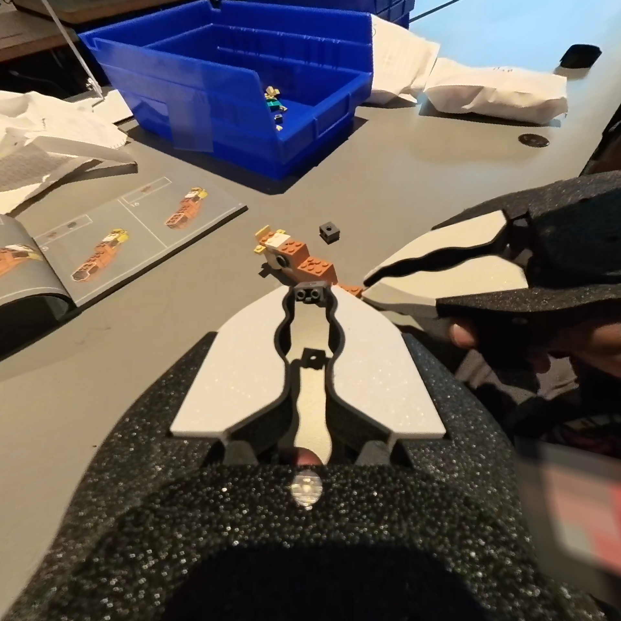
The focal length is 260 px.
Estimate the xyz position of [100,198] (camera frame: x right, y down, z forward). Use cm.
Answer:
(-24.5, -13.1, 30.5)

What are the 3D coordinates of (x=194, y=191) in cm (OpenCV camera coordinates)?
(-13.3, -13.6, 29.9)

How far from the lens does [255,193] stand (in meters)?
0.30

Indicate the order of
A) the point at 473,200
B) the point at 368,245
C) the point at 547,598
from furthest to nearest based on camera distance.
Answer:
the point at 473,200 → the point at 368,245 → the point at 547,598

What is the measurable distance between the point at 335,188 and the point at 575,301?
9.75 inches

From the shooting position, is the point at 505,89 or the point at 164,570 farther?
the point at 505,89

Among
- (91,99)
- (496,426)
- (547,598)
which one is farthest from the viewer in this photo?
(91,99)

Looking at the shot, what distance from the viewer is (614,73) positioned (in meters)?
0.51

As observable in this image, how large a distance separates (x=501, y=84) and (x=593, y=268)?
0.39m

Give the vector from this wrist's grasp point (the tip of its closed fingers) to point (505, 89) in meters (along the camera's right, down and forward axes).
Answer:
(0.254, -0.277, 0.196)

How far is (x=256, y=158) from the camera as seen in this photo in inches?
11.89

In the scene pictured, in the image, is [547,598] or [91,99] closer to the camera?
[547,598]

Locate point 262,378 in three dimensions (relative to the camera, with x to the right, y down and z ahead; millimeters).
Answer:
(-14, 20, 76)

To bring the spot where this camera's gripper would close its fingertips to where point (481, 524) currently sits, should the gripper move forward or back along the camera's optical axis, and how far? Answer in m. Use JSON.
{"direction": "back", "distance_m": 0.098}

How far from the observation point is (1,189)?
299mm

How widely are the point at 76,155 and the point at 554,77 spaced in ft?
2.12

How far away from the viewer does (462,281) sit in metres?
0.14

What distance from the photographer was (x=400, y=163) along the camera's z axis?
1.051 ft

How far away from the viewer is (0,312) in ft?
0.65

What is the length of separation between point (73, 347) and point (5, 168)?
0.844 ft

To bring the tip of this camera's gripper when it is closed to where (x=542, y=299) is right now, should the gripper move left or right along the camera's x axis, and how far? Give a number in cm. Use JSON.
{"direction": "right", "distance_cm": 10.5}

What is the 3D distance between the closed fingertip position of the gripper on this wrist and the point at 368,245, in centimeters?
13.0

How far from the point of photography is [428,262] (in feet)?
0.56

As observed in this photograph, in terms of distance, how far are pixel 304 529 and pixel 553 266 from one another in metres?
0.15

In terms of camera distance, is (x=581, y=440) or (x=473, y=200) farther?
(x=473, y=200)

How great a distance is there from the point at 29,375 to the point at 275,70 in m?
0.49

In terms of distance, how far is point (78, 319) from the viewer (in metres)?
0.21
